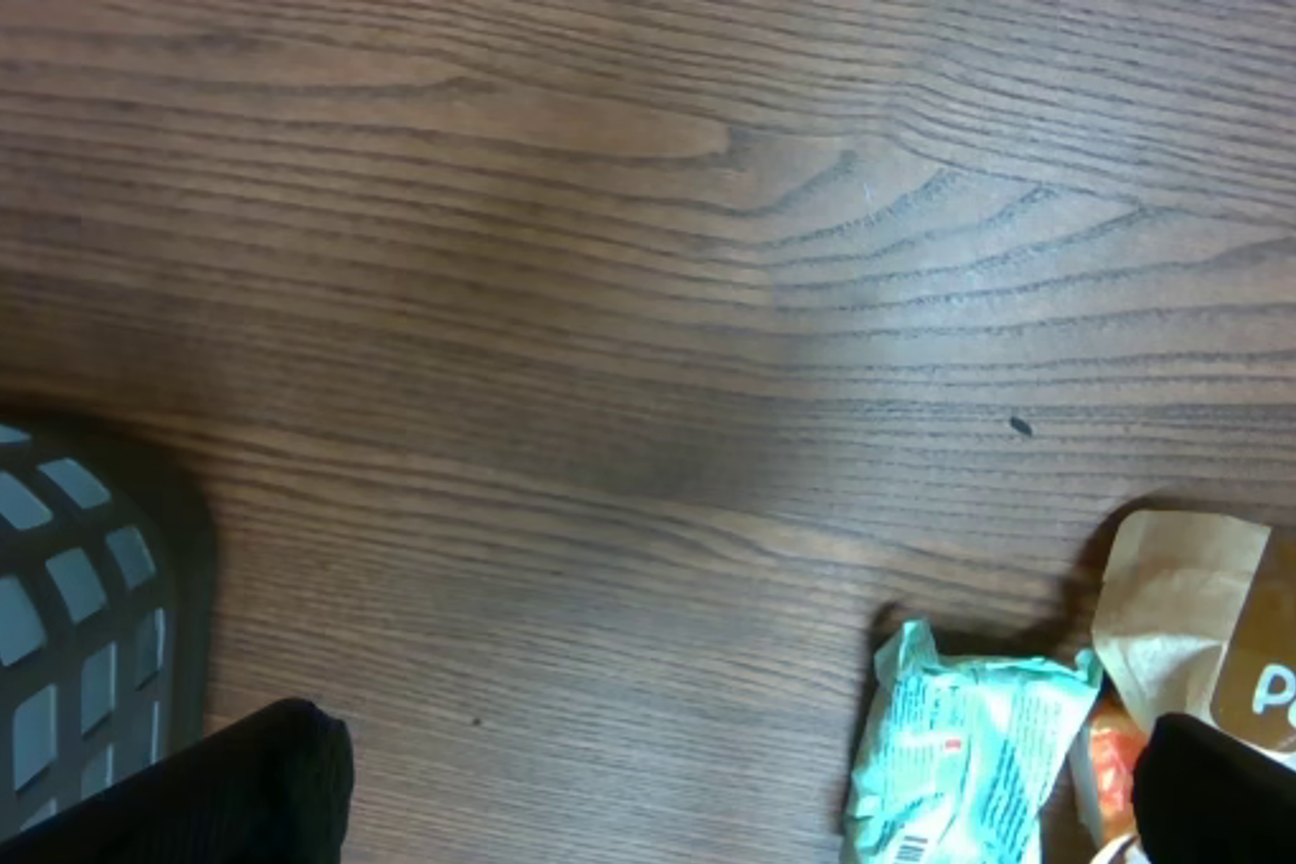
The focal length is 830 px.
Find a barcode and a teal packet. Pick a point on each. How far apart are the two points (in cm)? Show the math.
Barcode: pixel (911, 855), depth ~ 28.6 cm
Teal packet: pixel (977, 720), depth ~ 26.5 cm
Gap across the image ~ 5.6 cm
Depth gap = 28.6 - 26.5 = 2.1 cm
Total distance = sqrt(gap across the image**2 + depth gap**2) = sqrt(5.6**2 + 2.1**2) = 6.0 cm
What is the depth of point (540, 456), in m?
0.279
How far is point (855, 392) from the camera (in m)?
0.273
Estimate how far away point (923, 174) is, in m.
0.257
